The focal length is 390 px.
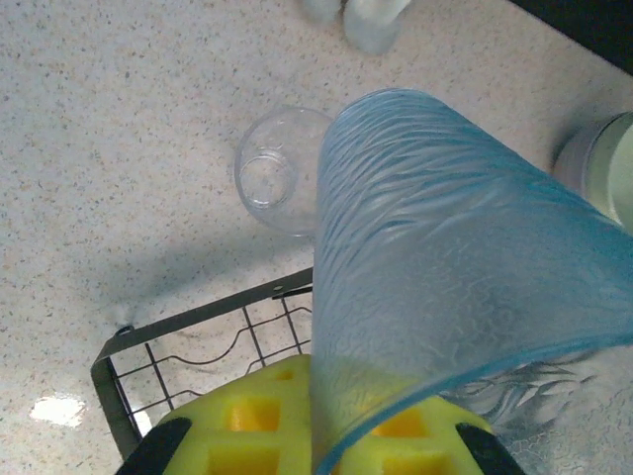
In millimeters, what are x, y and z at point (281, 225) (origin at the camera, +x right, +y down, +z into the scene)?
(-35, -12, 390)

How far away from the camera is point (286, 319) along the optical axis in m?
0.399

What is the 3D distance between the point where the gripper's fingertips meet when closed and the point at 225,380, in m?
0.324

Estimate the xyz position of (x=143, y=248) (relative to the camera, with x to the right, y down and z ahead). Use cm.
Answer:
(-15.9, 1.1, 35.3)

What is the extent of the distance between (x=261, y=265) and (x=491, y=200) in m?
0.327

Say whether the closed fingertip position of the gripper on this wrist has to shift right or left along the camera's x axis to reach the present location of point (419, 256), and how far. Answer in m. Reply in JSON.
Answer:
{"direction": "right", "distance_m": 0.017}

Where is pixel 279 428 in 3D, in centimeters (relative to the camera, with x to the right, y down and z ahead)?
(-0.6, 3.1, 6.2)

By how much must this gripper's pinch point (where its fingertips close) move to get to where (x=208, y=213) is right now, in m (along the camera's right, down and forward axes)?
(-0.105, -0.057, 0.275)

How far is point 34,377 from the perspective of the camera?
0.333 meters

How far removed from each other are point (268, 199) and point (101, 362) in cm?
20.1

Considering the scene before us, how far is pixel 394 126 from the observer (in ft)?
0.383

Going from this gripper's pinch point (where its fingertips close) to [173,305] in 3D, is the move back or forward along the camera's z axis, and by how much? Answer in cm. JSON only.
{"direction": "forward", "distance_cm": 27.1}

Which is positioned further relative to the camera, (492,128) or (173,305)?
(492,128)

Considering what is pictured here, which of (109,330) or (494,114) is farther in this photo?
(494,114)

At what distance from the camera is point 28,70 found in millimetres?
316

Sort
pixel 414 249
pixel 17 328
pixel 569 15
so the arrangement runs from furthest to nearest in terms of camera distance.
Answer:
pixel 569 15
pixel 17 328
pixel 414 249

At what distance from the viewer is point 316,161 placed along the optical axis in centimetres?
39.6

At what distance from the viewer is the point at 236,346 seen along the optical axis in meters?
0.385

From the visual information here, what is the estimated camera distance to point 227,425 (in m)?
0.066

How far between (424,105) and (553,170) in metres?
0.454

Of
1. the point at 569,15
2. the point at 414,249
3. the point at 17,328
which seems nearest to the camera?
the point at 414,249

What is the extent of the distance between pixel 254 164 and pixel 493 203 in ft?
1.062

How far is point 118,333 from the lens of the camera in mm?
346

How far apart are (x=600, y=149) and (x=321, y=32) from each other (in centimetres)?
32.3

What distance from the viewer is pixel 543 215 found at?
6.9 cm

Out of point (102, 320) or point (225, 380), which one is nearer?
point (102, 320)

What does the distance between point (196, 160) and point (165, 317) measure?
0.150m
